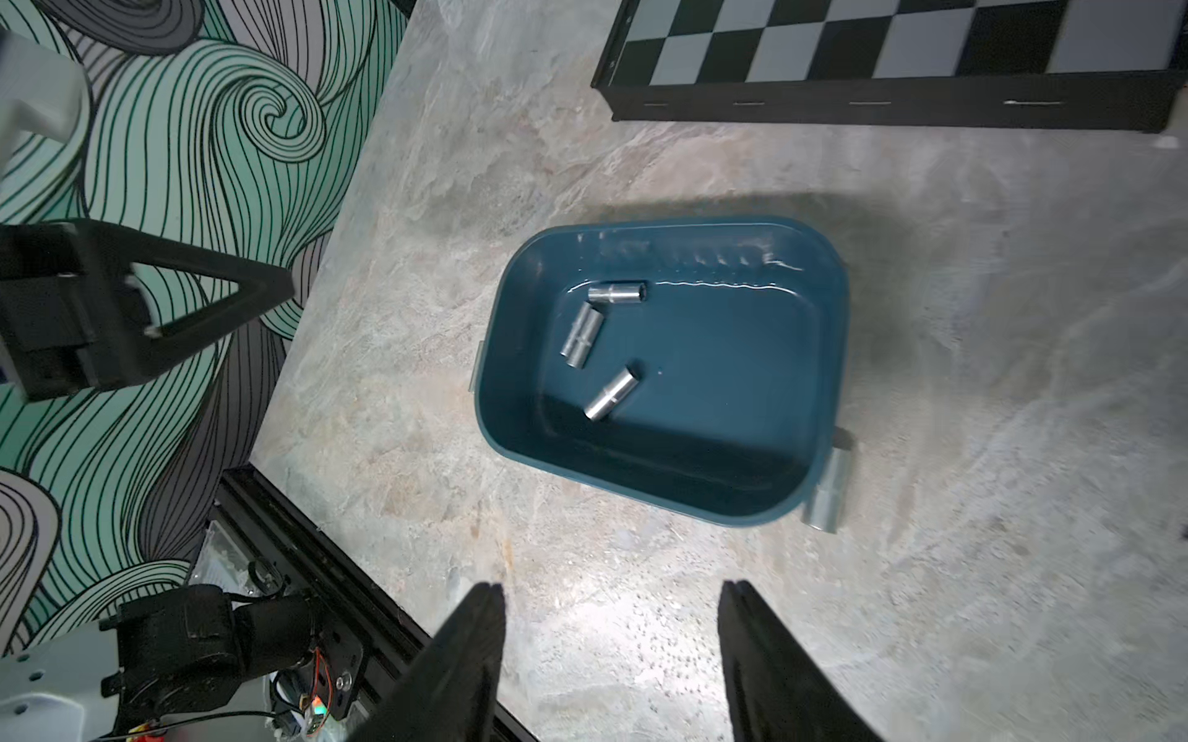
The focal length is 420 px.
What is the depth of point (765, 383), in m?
0.28
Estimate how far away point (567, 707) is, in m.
0.30
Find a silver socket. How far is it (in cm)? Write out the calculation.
Pixel: (616, 390)
Edges: (588, 417), (633, 374)
Apparent size = √((633 - 588)² + (417 - 374)²) = 62 px
Actual size ≈ 4.7 cm
Depth = focal length · actual size / apparent size = 420 · 4.7 / 62 = 31.8 cm
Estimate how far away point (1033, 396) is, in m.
0.21
